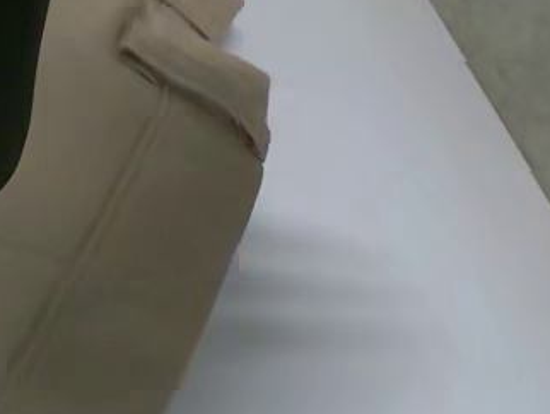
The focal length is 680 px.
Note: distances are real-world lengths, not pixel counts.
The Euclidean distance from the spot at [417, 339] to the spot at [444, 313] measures 40 millimeters.
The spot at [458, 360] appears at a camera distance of 366 millimeters.
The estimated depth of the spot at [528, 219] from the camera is 565 millimeters.
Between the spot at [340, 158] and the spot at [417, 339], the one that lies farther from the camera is the spot at [340, 158].
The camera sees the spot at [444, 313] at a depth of 384 millimeters.
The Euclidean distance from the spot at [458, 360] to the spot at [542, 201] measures 308 millimeters.
